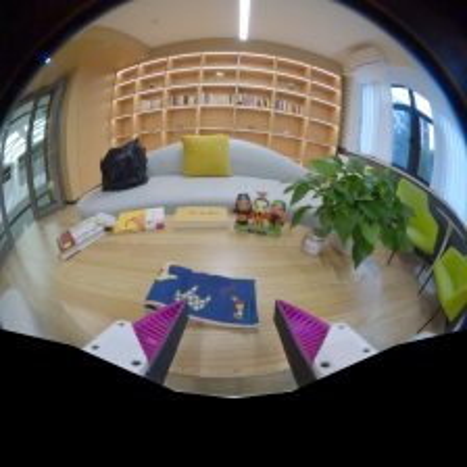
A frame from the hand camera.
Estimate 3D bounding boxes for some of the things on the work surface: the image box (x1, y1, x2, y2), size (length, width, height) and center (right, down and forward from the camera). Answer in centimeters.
- blue folded cloth: [144, 265, 259, 327]; [23.5, 12.3, 3.7]; [-6.3, 13.6, 38.6] cm

